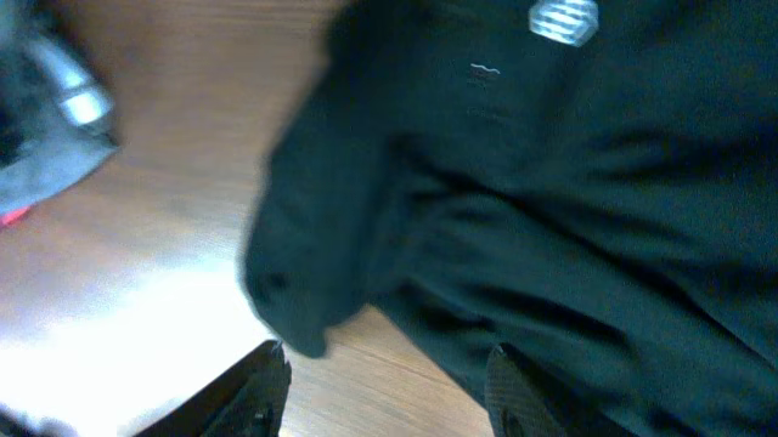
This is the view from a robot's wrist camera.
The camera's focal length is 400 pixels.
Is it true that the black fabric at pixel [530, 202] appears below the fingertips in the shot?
No.

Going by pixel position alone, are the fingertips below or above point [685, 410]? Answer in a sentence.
In the picture, the fingertips are above point [685, 410].

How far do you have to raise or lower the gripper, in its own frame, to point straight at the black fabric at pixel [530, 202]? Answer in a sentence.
The gripper's vertical error to the black fabric at pixel [530, 202], expressed in its own frame, is 2.6 cm down.

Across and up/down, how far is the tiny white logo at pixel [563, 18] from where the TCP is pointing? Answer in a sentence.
Move 10.6 cm to the right and 8.2 cm up.

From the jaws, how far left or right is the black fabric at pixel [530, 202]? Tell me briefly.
Around 9.3 cm to the right.

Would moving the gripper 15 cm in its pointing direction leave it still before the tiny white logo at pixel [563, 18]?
yes

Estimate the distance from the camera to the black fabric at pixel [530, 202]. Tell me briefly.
Roughly 25.4 cm from the viewpoint.

